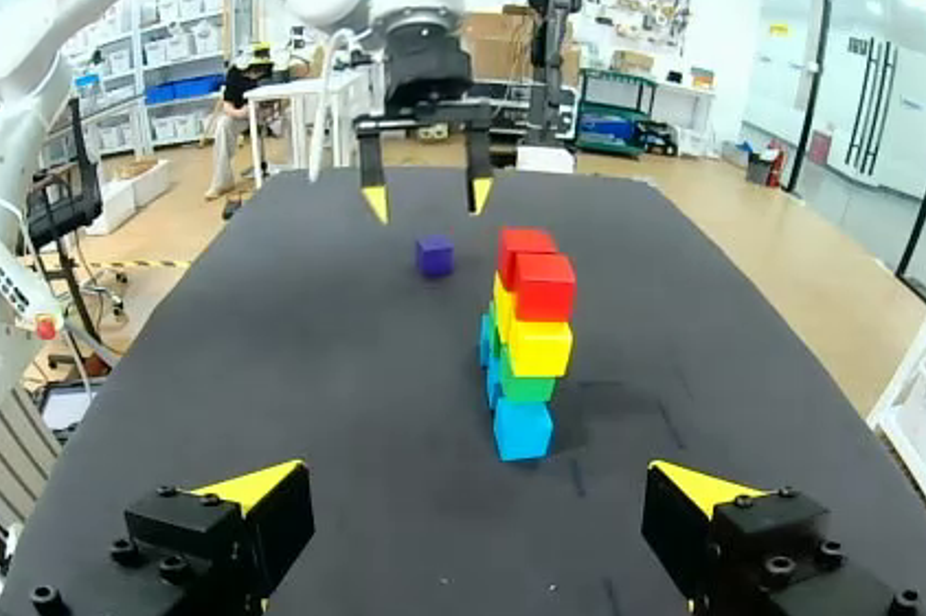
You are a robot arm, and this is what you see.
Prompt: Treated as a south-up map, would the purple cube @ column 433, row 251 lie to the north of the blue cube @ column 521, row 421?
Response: No.

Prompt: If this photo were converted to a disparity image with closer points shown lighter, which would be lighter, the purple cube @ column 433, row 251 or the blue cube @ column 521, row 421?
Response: The blue cube.

